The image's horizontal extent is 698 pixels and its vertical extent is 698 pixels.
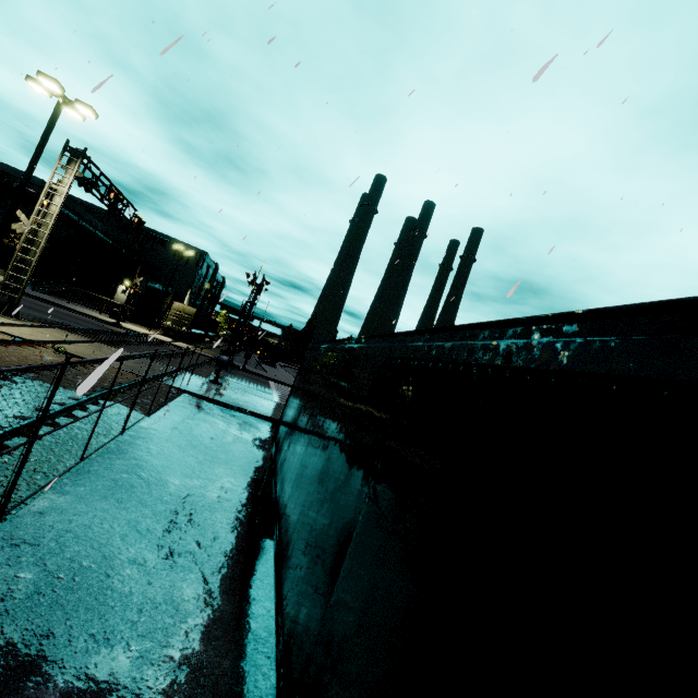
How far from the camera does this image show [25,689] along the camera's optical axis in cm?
292

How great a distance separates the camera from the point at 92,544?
4652mm

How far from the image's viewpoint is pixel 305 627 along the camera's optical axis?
2523 millimetres

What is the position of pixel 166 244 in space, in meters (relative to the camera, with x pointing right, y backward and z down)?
(-34.15, -65.25, -19.47)

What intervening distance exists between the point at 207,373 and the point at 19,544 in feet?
69.8

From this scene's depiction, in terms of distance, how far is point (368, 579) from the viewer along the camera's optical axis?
194 cm

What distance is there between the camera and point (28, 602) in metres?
3.52

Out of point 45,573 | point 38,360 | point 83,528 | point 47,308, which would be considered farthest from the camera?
point 47,308

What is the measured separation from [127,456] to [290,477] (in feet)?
14.6

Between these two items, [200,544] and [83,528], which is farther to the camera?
[200,544]

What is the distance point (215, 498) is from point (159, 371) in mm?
11925

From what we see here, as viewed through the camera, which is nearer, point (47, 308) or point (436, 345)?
point (436, 345)

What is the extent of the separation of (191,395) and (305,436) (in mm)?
12073

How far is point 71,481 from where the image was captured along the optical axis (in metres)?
5.76

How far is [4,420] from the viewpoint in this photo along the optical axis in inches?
261

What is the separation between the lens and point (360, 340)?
4.32 meters

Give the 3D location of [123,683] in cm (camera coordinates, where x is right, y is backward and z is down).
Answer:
(-218, -338, 324)

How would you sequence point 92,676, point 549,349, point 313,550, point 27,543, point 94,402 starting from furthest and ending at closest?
point 94,402, point 27,543, point 92,676, point 313,550, point 549,349

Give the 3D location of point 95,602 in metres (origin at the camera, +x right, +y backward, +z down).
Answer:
(-2.90, -3.99, 2.90)

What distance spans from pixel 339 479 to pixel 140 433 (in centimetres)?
793

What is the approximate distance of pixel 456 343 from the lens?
195cm

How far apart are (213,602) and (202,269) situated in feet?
249

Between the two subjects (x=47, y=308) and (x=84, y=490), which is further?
(x=47, y=308)
